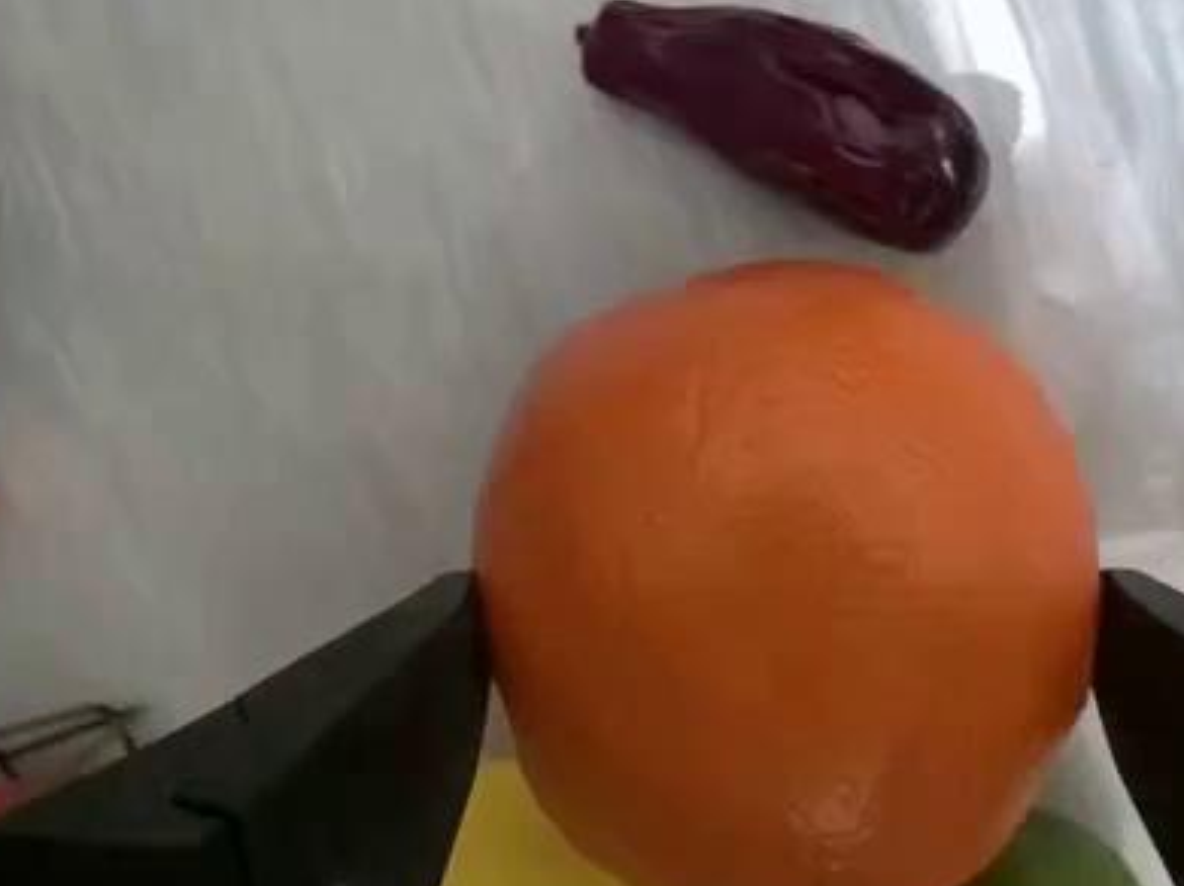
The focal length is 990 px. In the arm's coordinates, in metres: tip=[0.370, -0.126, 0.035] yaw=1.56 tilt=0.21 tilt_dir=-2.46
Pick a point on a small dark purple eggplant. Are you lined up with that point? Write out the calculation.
Small dark purple eggplant: at (784, 119)
Where the gripper would land: (791, 620)
Error right in the image ≈ -0.004 m
Error up in the image ≈ 0.056 m
Image right, in the arm's axes = (cos(yaw), sin(yaw)) = (cos(1.56), sin(1.56)) = (0.011, 1.000)
Image up, in the arm's axes = (-sin(yaw), cos(yaw)) = (-1.000, 0.011)
Move = error right * image right + error up * image up = -0.004 * (0.011, 1.000) + 0.056 * (-1.000, 0.011) = (-0.056, -0.003) m
New position = tip + move = (0.370, -0.126) + (-0.056, -0.003) = (0.314, -0.129) m
Distance to move = sqrt((-0.056)^2 + (-0.003)^2) = 0.056 m
Lined up (within 0.02 m)? 0.056 >= 0.02, so no
